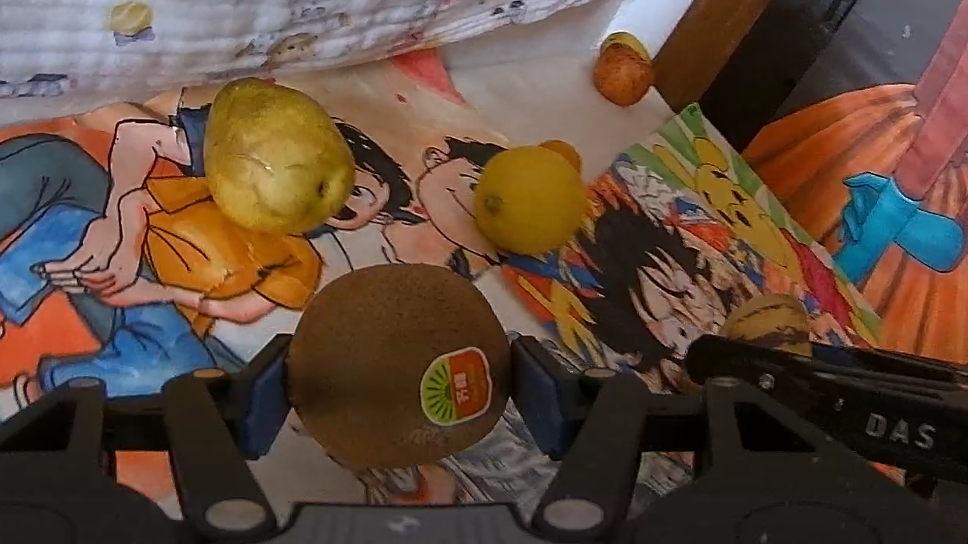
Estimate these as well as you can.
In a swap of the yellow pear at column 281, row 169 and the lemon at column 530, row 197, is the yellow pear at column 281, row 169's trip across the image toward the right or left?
Right.

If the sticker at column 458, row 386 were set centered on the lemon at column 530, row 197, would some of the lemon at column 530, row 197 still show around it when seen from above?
Yes.

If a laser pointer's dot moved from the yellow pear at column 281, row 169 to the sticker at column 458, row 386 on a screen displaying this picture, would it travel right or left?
Right.

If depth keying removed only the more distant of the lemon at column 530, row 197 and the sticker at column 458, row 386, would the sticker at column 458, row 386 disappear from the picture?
No.

